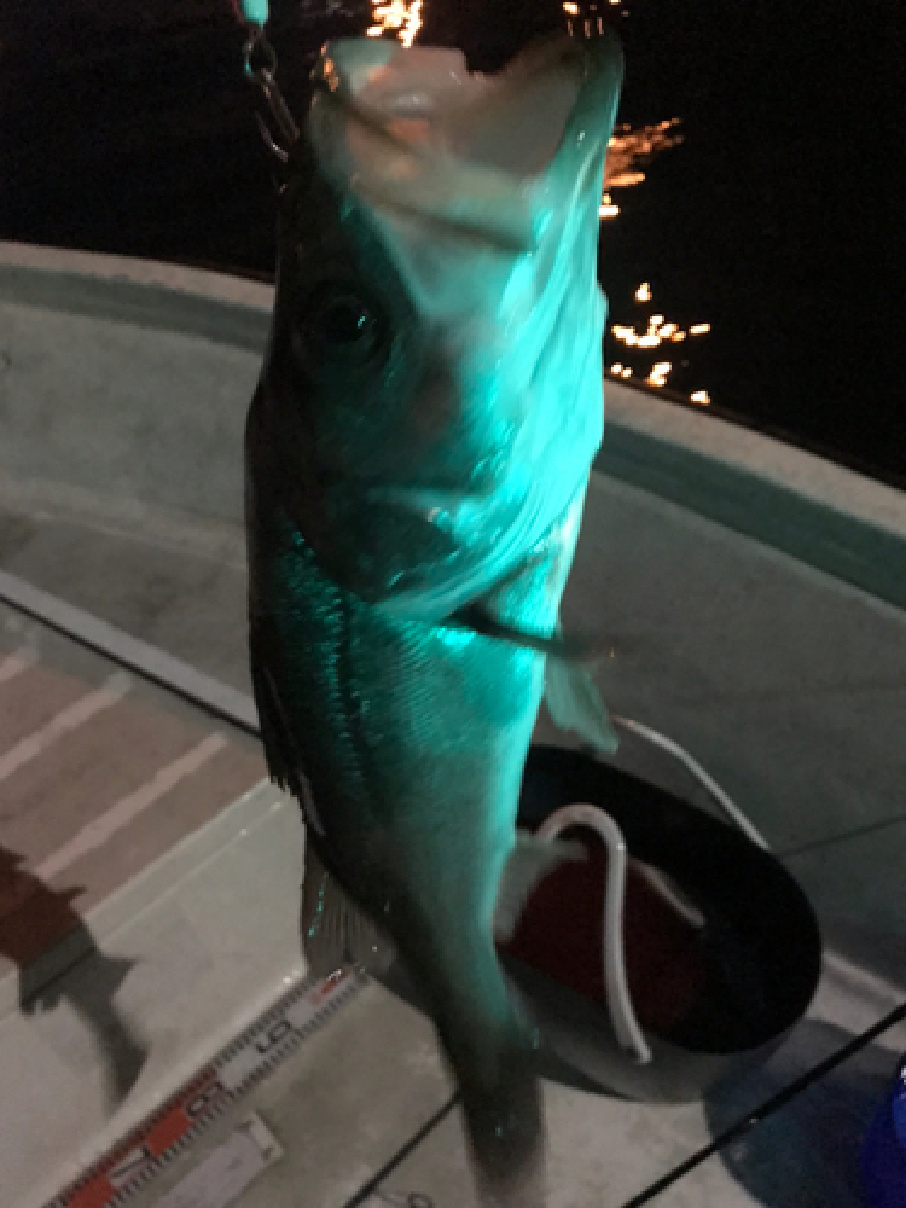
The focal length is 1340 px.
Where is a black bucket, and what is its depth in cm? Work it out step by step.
Position in the image: (665, 957)
Edge pixels: (535, 747), (747, 1066)
Size in pixels = sqrt((747 - 535)^2 + (1066 - 747)^2) = 383 px
True size ≈ 37.5 cm
Distance = focal length * true size / size in pixels = 1340 * 37.5 / 383 = 131.2 cm
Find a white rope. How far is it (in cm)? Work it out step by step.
Position in the image: (610, 919)
Edge pixels: (583, 803), (641, 1064)
Size in pixels = sqrt((641 - 583)^2 + (1064 - 803)^2) = 267 px
True size ≈ 24.0 cm
Distance = focal length * true size / size in pixels = 1340 * 24.0 / 267 = 120.4 cm
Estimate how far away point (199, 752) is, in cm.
129.7
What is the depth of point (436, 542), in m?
0.707
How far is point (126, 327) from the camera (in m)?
1.823
